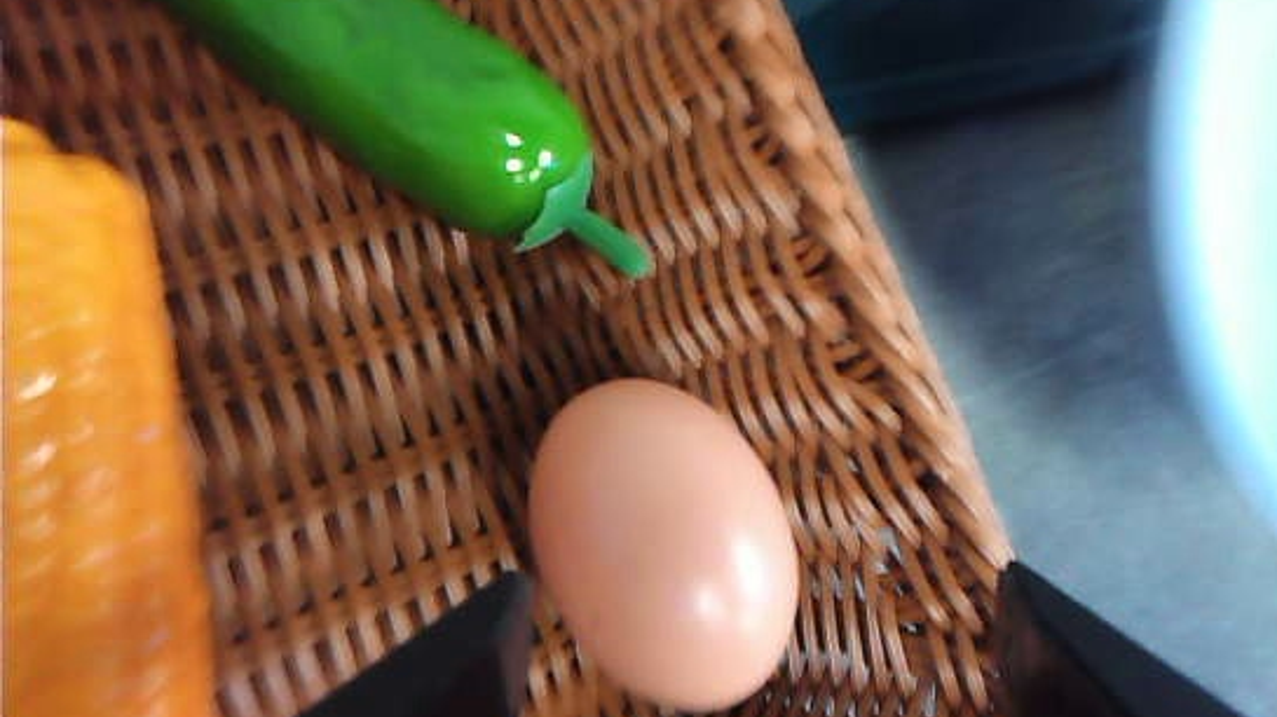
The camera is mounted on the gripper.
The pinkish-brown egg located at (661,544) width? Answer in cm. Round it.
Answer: My estimate is 4 cm.
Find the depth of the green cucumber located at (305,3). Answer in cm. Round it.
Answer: About 18 cm from the camera.
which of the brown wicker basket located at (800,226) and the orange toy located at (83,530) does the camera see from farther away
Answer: It's the brown wicker basket.
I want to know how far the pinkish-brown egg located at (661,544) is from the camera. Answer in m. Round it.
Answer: Depth: 0.18 m.
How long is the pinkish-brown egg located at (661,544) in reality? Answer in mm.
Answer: It measures roughly 60 mm.
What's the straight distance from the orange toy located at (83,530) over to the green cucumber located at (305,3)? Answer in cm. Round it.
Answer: Estimated: 9 cm.
